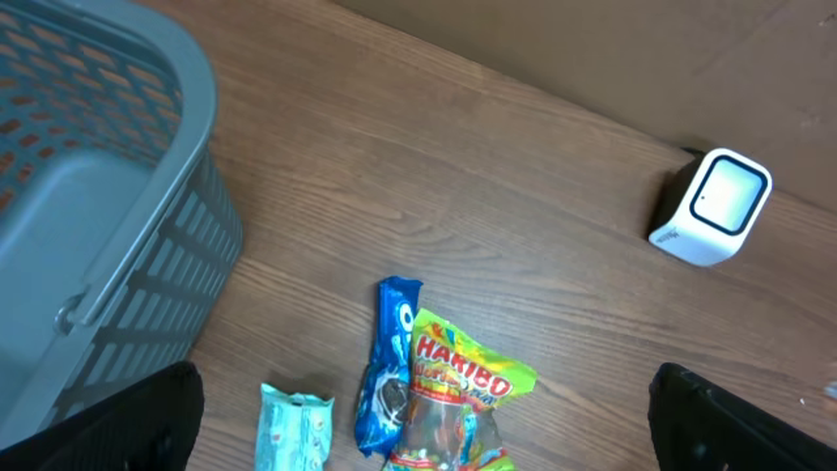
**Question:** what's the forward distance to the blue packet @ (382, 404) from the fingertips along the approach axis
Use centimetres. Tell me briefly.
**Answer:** 24.7 cm more.

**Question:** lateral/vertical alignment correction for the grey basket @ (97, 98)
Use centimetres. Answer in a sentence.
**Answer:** The offset is 27.7 cm left and 2.1 cm up.

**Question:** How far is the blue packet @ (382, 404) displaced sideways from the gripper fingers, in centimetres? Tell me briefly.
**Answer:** Something like 3.9 cm left.

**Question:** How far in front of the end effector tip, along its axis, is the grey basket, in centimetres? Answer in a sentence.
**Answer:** The grey basket is 30.4 cm ahead.

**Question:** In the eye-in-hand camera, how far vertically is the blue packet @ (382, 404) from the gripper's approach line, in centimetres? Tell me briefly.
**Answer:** Looks like 27.6 cm down.

